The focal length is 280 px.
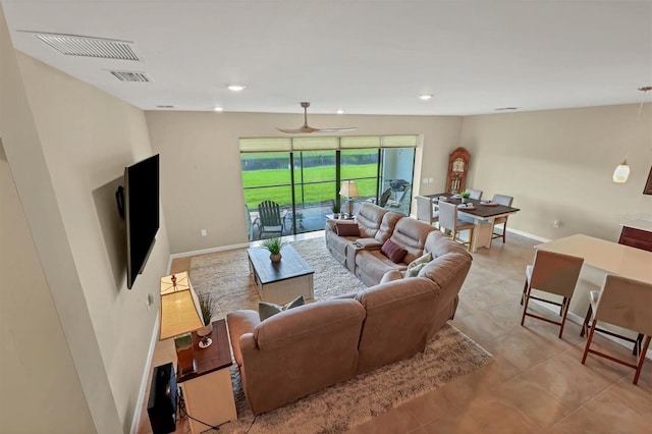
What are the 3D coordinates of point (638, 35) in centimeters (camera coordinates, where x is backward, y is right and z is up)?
(-125, 140, 82)

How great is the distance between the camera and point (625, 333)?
290 centimetres

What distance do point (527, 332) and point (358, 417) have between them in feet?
7.33

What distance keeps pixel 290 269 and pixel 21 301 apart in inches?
113

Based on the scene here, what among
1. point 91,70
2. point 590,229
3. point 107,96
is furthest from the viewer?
point 590,229

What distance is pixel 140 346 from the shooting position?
8.63 ft

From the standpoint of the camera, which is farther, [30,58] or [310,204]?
[310,204]

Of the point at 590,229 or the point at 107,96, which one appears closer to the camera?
the point at 107,96

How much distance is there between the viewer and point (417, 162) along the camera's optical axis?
7105 millimetres

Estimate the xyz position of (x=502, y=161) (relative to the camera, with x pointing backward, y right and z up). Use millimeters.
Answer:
(-6258, 3990, 1253)

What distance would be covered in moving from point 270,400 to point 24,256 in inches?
74.1

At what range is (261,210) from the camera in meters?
5.80

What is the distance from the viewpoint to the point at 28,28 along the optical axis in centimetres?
103

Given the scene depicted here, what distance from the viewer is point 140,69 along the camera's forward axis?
69.0 inches

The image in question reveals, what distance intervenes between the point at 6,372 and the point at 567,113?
729cm

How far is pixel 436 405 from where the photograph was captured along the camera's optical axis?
2311mm

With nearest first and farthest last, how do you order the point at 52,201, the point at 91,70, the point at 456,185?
the point at 52,201, the point at 91,70, the point at 456,185

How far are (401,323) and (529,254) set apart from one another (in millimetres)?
4117

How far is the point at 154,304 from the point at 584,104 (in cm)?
682

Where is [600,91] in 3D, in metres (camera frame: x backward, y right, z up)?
(-2.89, 2.86, 1.31)

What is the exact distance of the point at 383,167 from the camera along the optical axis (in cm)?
696

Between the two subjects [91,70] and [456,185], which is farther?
[456,185]

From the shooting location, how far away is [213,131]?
4.91 metres
